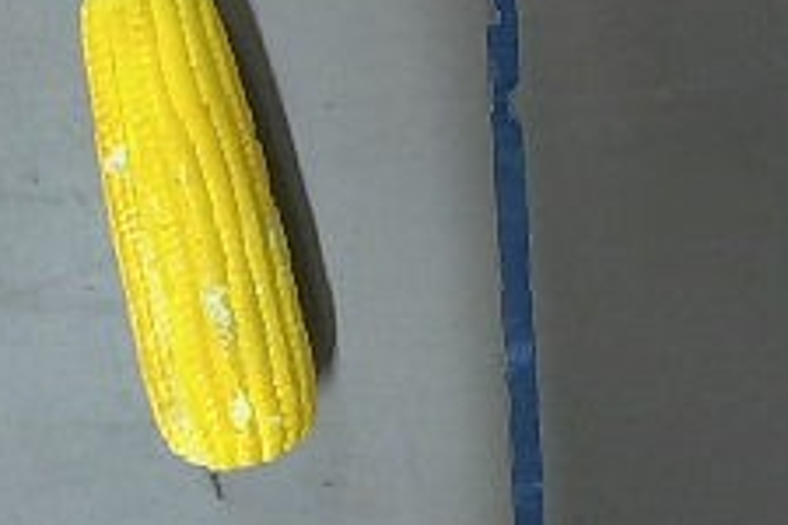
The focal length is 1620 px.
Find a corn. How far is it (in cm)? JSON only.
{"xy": [201, 239], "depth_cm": 49.4}
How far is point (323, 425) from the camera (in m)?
0.534
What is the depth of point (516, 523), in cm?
54.0
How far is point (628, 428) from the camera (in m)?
0.534
